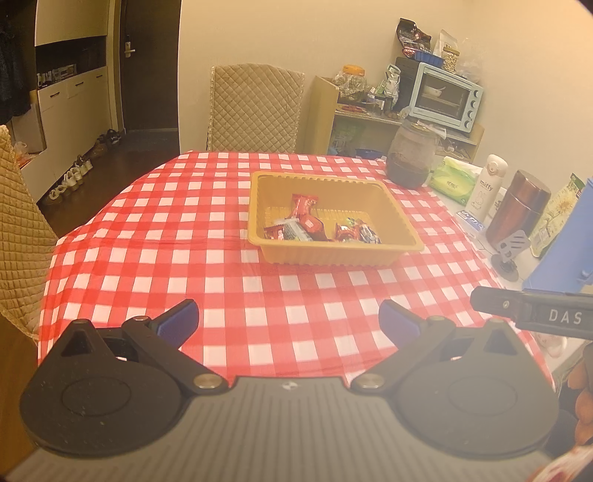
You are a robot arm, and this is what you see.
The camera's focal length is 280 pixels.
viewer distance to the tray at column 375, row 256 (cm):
42
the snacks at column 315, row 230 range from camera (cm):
45
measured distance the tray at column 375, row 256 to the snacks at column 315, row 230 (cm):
11
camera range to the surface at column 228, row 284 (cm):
38
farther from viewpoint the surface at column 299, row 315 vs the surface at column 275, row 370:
surface at column 299, row 315
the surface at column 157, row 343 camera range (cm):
7
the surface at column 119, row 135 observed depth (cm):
250
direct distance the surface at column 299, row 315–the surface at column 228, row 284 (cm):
11
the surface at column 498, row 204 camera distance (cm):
62
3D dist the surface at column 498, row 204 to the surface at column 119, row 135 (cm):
326
